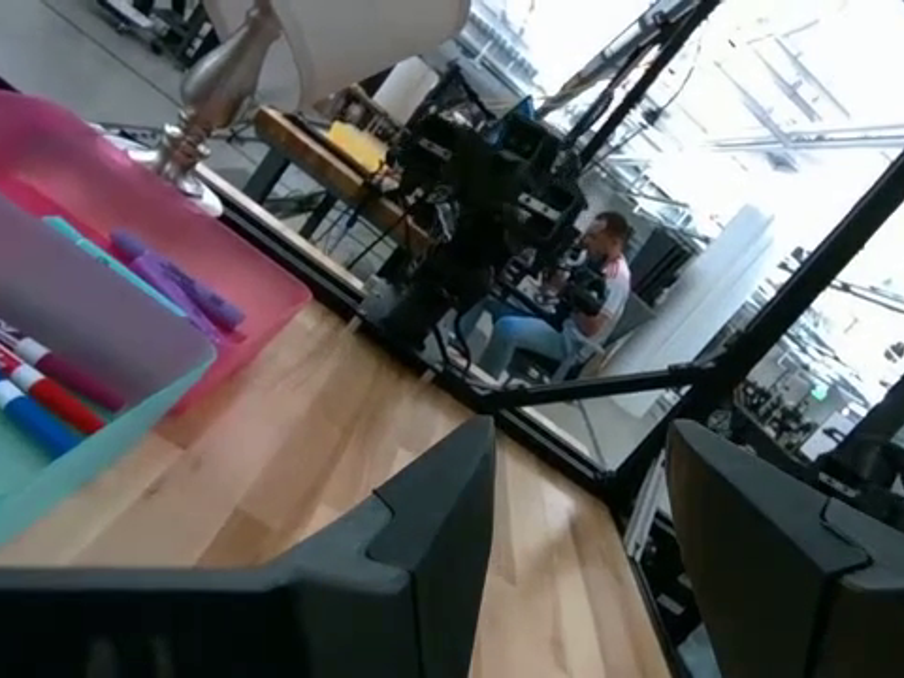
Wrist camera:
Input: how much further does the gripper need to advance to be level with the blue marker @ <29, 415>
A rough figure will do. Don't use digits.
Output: seventeen centimetres
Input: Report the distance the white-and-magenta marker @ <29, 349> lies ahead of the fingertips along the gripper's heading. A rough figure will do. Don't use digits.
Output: twenty-one centimetres
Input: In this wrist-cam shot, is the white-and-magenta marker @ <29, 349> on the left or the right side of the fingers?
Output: left
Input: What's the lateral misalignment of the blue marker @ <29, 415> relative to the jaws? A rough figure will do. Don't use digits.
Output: twenty-seven centimetres to the left
